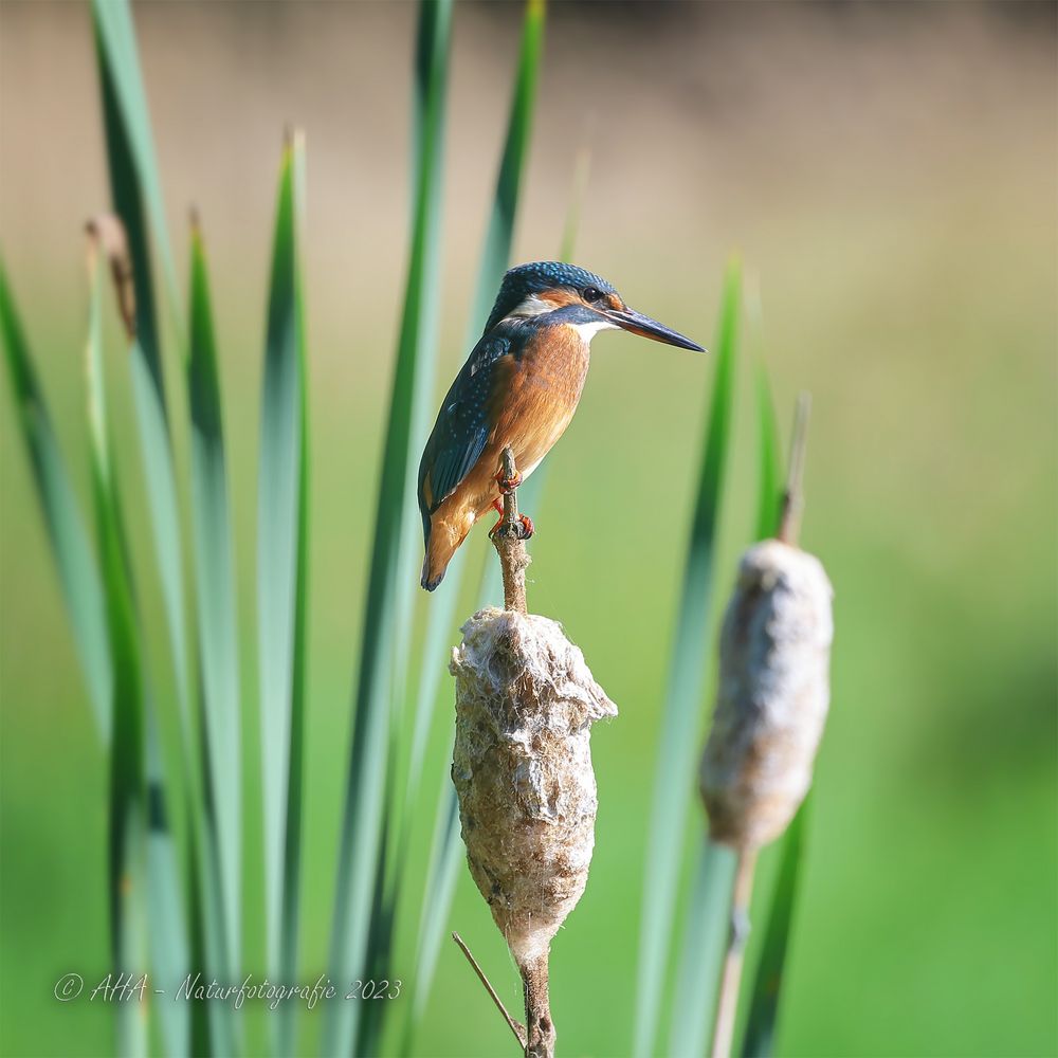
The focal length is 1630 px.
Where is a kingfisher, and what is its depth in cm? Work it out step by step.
Location: (514, 395)
Endpoints: (422, 585), (594, 274)
Size in the image = sqrt((594 - 422)^2 + (585 - 274)^2) = 355 px
Actual size: about 13.4 cm
Distance = focal length * actual size / size in the image = 1630 * 13.4 / 355 = 61.5 cm
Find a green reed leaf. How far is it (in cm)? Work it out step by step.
Location: (214, 594)
Endpoints: (198, 234), (235, 964)
Size in the image = sqrt((235 - 198)^2 + (964 - 234)^2) = 731 px
Actual size: about 27.0 cm
Distance = focal length * actual size / size in the image = 1630 * 27.0 / 731 = 60.2 cm
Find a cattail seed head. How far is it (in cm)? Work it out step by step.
Location: (526, 770)
Endpoints: (513, 612), (532, 961)
Size in the image = sqrt((532 - 513)^2 + (961 - 612)^2) = 350 px
Actual size: about 11.5 cm
Distance = focal length * actual size / size in the image = 1630 * 11.5 / 350 = 53.6 cm
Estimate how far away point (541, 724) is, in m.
0.54
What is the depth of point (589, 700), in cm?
54.5
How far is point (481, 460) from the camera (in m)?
0.62
